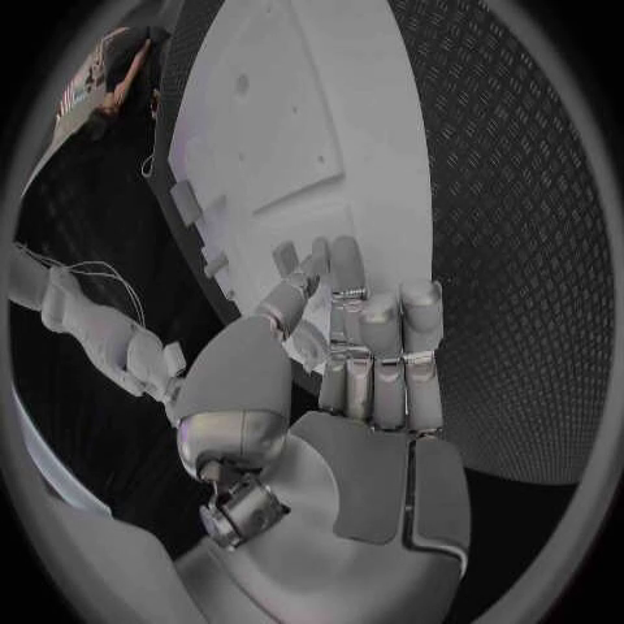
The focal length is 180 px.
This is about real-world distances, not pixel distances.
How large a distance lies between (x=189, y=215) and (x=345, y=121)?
9.83 inches

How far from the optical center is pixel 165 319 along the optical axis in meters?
0.550

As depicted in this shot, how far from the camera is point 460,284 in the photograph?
0.303 ft

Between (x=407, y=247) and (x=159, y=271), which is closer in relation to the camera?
(x=407, y=247)

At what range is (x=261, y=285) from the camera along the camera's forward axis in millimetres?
236

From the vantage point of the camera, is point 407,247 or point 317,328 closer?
point 407,247

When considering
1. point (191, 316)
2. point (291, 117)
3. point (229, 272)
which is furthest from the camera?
point (191, 316)

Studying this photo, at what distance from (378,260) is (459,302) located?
0.063 m

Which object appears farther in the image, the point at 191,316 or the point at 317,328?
the point at 191,316

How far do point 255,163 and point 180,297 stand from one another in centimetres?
65.3

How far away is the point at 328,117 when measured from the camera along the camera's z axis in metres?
0.078

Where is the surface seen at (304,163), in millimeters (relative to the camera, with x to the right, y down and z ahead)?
(-7, -77, 99)

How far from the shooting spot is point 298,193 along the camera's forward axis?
4.89 inches

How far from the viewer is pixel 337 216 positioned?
110 millimetres

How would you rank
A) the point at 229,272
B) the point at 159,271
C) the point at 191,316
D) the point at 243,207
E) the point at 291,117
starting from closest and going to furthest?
the point at 291,117 < the point at 243,207 < the point at 229,272 < the point at 159,271 < the point at 191,316

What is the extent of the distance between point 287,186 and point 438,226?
10.3 centimetres

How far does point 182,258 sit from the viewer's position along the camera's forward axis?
1.697 ft

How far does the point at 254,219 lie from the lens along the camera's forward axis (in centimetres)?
17.0

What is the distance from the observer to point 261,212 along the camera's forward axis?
158 millimetres

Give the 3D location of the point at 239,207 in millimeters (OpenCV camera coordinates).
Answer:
(-83, -92, 172)

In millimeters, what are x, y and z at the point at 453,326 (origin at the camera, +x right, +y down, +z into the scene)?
(105, 9, 110)

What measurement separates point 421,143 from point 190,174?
280mm

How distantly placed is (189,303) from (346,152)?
0.741 metres
